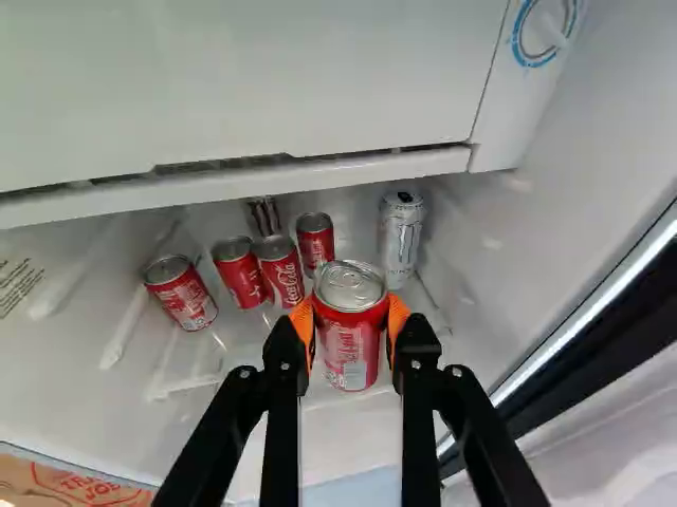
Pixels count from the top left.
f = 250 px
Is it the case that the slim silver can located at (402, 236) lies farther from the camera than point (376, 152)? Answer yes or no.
Yes
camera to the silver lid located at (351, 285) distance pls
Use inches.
6.9
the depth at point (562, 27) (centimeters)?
13.7
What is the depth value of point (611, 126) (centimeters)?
13.6
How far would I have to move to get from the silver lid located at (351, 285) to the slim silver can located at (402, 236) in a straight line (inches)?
7.3
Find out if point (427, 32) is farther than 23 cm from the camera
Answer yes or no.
No
